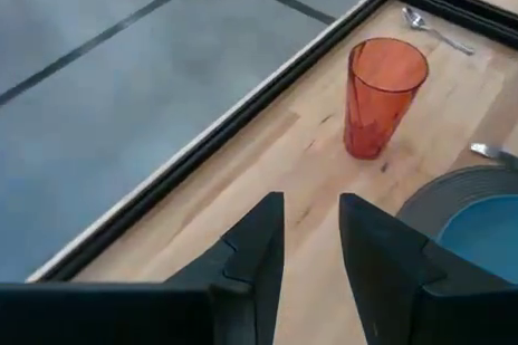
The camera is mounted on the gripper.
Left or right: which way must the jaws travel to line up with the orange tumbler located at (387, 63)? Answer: I'm going with right.
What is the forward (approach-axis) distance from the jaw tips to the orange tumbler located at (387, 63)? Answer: 37.4 cm more.
